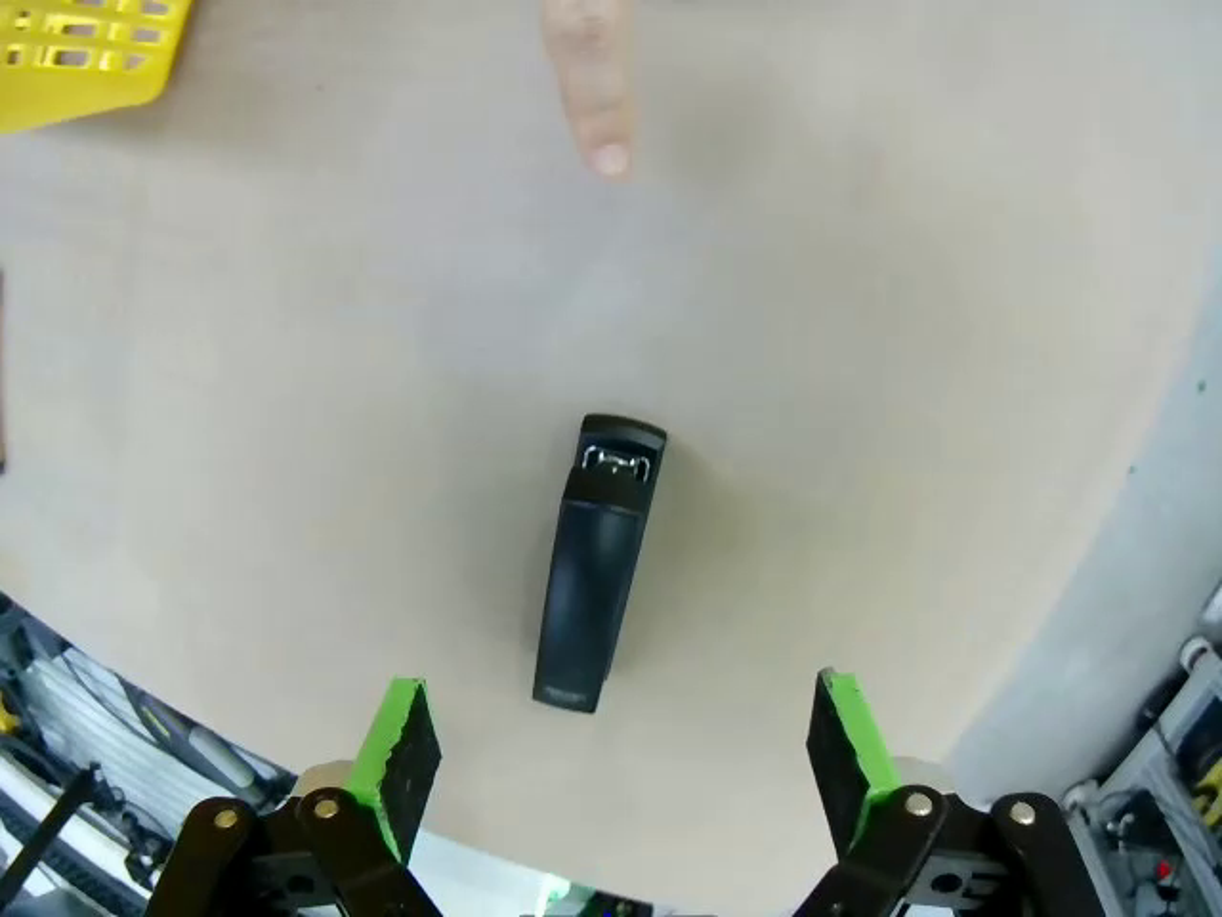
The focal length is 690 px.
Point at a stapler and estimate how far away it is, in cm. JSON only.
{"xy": [596, 562], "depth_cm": 22.6}
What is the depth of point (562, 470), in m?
0.276
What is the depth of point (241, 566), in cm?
31.6
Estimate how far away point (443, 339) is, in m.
0.262
